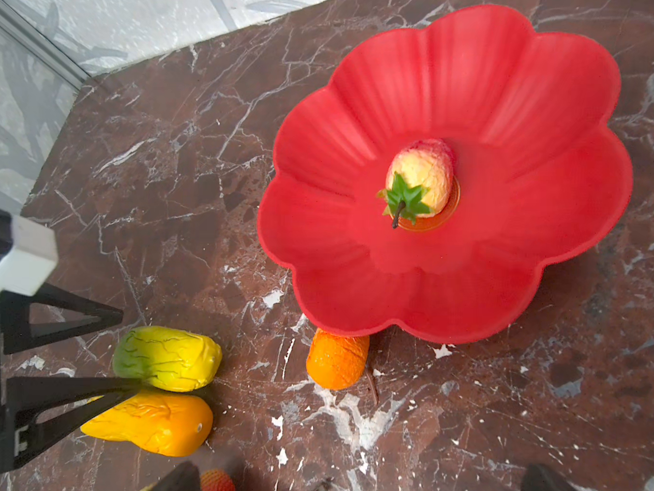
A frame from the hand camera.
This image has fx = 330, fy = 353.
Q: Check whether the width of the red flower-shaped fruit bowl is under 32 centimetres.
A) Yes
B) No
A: A
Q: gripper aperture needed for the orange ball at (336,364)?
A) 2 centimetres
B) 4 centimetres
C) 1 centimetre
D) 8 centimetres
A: B
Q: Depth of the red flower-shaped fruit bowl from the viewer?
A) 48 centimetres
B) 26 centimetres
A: B
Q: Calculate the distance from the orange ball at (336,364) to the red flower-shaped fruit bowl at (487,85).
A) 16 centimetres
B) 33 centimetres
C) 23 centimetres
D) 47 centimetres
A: C
